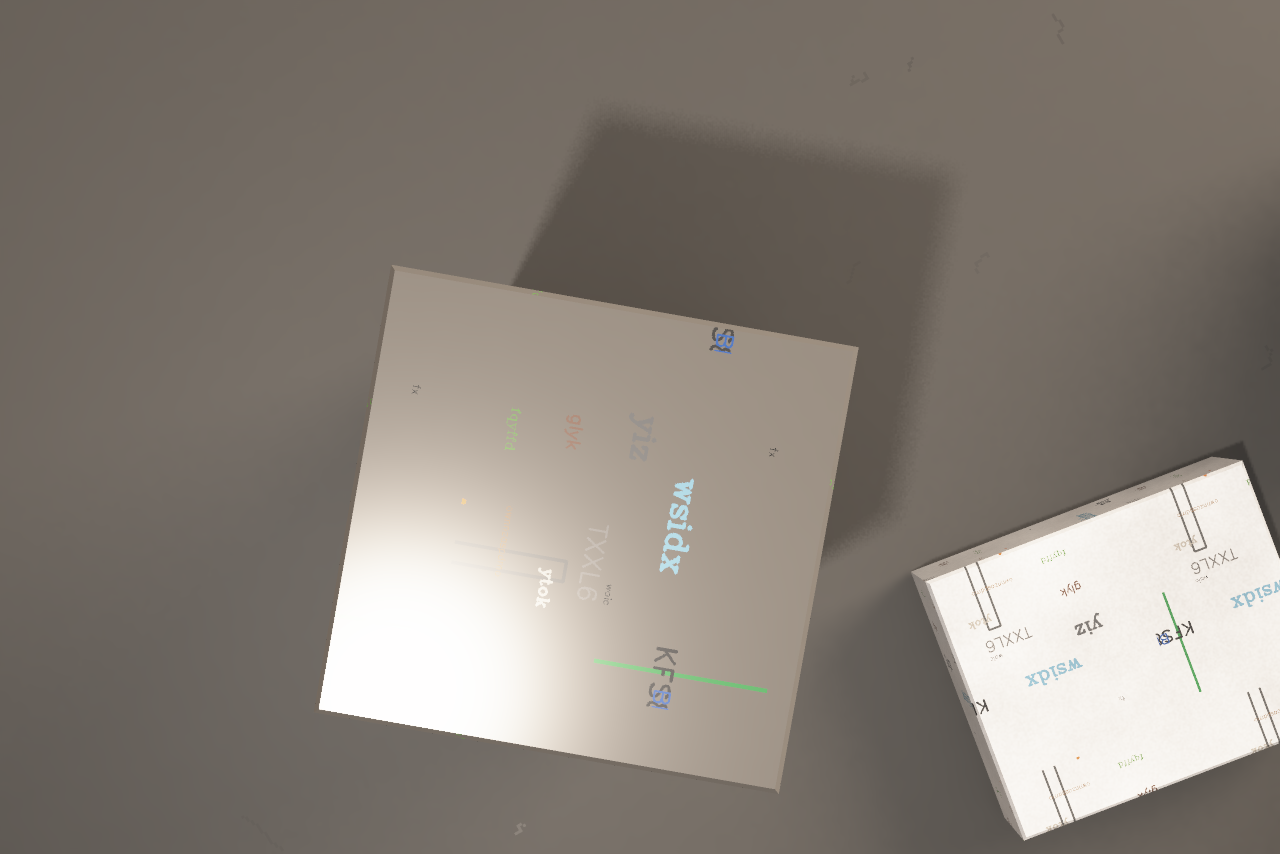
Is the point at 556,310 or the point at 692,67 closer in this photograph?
the point at 556,310

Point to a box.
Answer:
(1115, 644)

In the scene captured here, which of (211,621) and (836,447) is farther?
(211,621)

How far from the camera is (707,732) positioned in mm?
291

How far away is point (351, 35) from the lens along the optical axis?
0.499 metres

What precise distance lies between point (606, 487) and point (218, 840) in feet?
0.847

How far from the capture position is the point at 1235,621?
47.5 cm

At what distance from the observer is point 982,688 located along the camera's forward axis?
1.559 feet

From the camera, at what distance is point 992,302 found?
0.500 metres

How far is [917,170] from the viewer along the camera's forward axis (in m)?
0.499

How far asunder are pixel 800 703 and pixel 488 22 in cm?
19.7

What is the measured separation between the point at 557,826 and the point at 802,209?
0.575 ft

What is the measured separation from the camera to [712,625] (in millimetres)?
291

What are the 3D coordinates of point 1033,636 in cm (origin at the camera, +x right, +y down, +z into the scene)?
(9.8, 5.2, 47.5)

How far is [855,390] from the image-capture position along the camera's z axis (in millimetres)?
501

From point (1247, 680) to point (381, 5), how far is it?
281 millimetres

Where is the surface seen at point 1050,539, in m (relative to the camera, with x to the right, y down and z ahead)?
(0.102, 0.028, 0.474)
